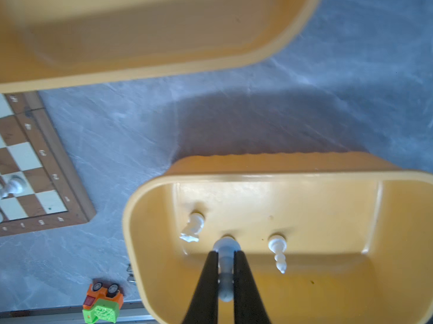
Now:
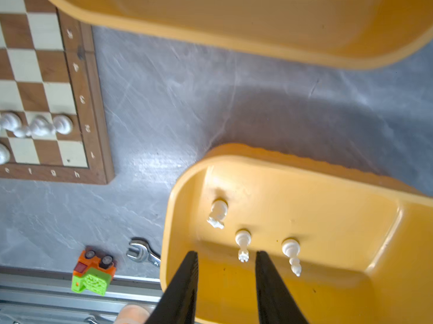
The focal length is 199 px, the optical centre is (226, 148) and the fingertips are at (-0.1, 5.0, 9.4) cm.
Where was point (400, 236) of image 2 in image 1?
[385, 211]
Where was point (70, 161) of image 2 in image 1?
[51, 208]
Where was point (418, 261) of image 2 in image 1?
[406, 233]
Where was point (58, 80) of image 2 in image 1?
[18, 141]
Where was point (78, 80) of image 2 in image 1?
[34, 137]
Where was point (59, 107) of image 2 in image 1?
[26, 164]
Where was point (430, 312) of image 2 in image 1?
[430, 282]
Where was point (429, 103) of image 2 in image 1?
[377, 63]
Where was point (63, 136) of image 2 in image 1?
[38, 188]
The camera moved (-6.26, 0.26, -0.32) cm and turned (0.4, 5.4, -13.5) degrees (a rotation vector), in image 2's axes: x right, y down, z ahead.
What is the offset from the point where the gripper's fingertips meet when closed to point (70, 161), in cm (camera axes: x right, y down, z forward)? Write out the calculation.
In image 1: (51, 208)
Lens distortion: small
With the camera's turn undone = (51, 208) rotated by (-0.4, -5.4, 13.5) degrees = (4, 166)
Shift in x = 4 - 70 = -66 px
Pixels from centre = 4 - 226 = -222 px
Depth = (focal length * move right - pixels from centre * move ahead) / shift = (199 * (-6.26) - (-222) * (-0.32)) / (-66) = (-1245.74 - 71.04) / (-66) = -1316.78 / (-66) = 20.0 cm
Right of the camera = (x - centre x) * depth / focal length = (70 - 226) * 20.0 / 199 = -15.7 cm
Down from the camera = (y - centre y) * depth / focal length = (161 - 148) * 20.0 / 199 = 1.3 cm
From the fingertips = (right, down, depth) - fingertips = (-15.7, 1.3, 20.0) - (-0.1, 5.0, 9.4) = (-15.6, -3.7, 10.6) cm
Between the fingers? no
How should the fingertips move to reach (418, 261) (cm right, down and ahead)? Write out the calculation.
In image 1: (406, 233)
Lens distortion: small
With the camera's turn undone = (406, 233) rotated by (-0.4, -5.4, 13.5) degrees = (353, 264)
Shift in x = 353 - 418 = -65 px
Pixels from centre = 353 - 226 = 127 px
Depth = (focal length * move right - pixels from centre * move ahead) / shift = (199 * (-6.26) - 127 * (-0.32)) / (-65) = (-1245.74 - (-40.64)) / (-65) = -1205.1 / (-65) = 18.5 cm
Right of the camera: about 18.0 cm
Down from the camera: about 9.8 cm
From the fingertips = (right, down, depth) - fingertips = (18.0, 9.8, 18.5) - (-0.1, 5.0, 9.4) = (18.1, 4.8, 9.1) cm
Between the fingers? no
